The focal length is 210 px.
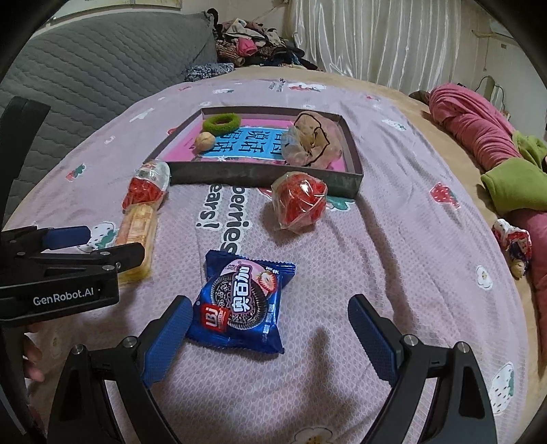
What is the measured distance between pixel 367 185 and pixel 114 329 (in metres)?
0.33

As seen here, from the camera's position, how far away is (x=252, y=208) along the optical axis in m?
0.23

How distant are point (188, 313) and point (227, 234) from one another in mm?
103

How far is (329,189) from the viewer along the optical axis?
0.816 feet

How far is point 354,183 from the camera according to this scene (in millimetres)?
237

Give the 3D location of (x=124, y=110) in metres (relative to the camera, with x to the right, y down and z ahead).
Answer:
(-0.608, -0.533, 0.586)

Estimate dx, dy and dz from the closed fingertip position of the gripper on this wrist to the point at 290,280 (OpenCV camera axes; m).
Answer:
(0.014, -0.004, 0.033)

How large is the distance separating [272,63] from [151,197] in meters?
1.80

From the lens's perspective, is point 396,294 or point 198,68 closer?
point 396,294

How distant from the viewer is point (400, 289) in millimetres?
153

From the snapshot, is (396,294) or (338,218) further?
(338,218)

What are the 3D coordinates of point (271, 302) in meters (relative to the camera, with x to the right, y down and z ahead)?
(0.000, 0.041, 0.132)

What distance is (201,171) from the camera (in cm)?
25.4

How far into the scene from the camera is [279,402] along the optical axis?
10.6 centimetres

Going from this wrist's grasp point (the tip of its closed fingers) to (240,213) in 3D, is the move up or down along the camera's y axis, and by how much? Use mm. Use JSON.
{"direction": "up", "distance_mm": 63}

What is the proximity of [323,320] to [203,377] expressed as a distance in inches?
3.75

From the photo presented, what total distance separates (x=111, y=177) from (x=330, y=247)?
359mm

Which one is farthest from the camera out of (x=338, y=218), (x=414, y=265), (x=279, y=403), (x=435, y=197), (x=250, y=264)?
(x=435, y=197)

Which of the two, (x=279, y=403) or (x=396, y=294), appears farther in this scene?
(x=396, y=294)

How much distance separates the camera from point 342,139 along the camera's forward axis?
331mm

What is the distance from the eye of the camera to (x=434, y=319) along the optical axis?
134 mm

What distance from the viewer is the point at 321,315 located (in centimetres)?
14.6

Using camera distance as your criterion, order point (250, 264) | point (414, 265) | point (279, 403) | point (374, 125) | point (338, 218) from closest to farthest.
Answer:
point (279, 403)
point (250, 264)
point (414, 265)
point (338, 218)
point (374, 125)

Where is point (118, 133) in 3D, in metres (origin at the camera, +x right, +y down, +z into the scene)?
(-0.404, -0.277, 0.391)

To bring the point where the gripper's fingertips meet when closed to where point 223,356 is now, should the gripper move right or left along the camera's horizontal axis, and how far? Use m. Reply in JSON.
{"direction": "left", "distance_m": 0.034}

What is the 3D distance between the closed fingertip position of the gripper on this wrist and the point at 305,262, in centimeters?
5.7

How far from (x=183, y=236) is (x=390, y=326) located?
19.2cm
